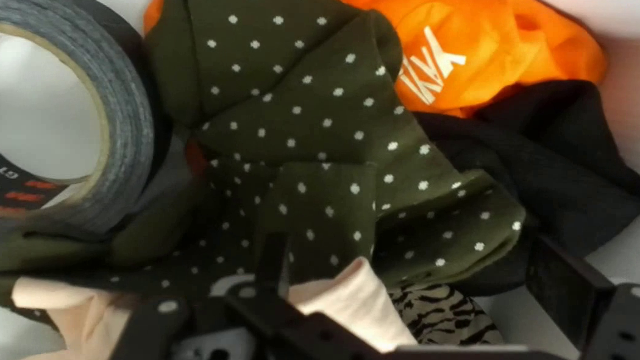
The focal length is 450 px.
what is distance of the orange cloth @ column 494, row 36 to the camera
approximately 19.8 centimeters
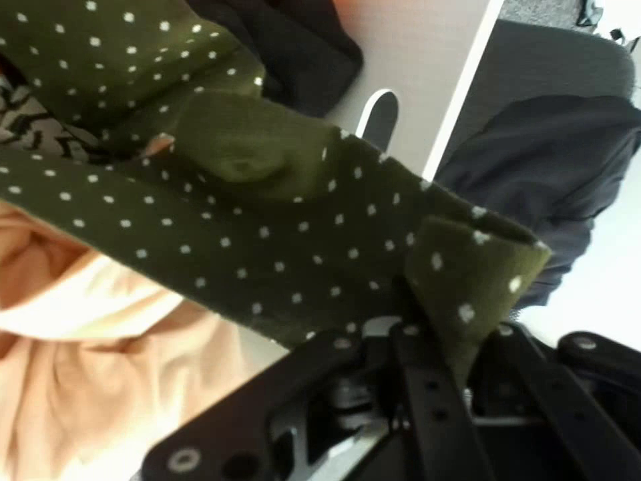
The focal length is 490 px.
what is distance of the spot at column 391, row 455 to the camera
approximately 8.6 centimeters
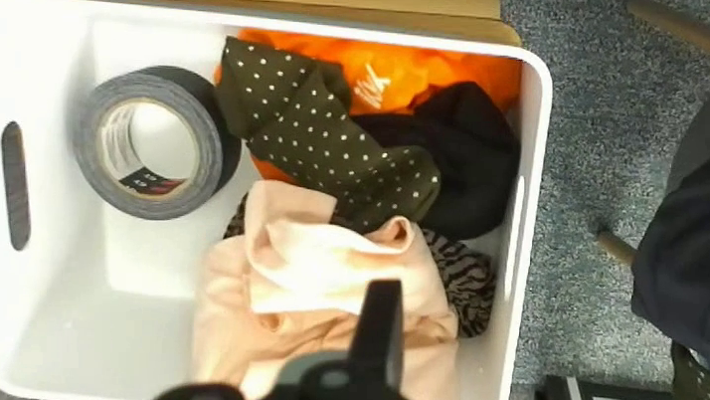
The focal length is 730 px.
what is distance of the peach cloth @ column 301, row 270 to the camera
approximately 56.1 centimeters
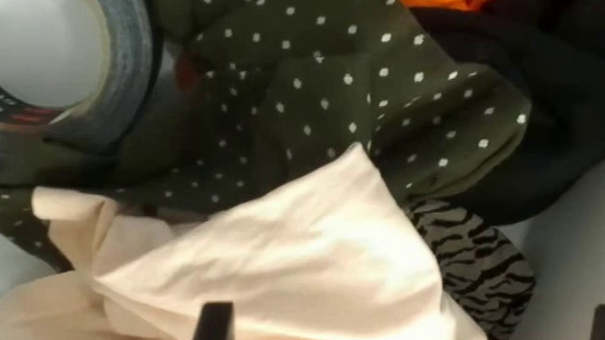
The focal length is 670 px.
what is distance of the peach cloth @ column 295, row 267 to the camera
approximately 27.8 centimeters
